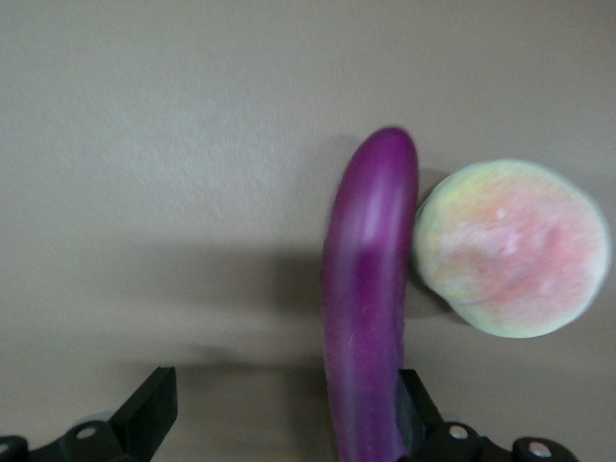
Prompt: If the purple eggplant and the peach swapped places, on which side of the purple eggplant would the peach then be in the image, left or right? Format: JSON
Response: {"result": "left"}

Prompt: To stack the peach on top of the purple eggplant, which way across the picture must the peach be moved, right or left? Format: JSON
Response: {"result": "left"}

